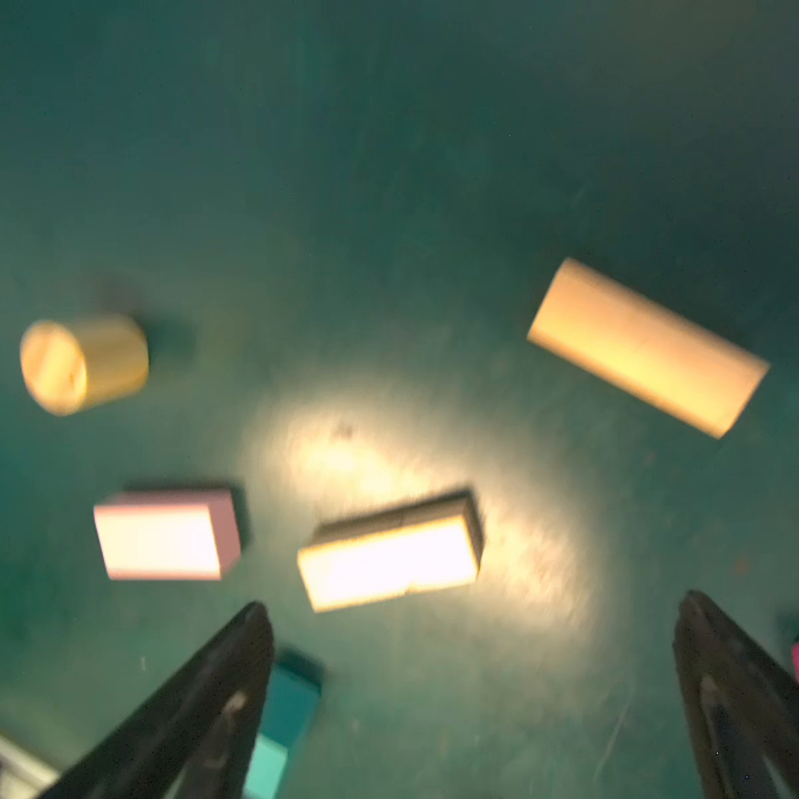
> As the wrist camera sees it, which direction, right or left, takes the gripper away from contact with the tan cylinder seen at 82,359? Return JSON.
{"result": "right"}
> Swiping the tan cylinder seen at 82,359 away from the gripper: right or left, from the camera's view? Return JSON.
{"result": "left"}
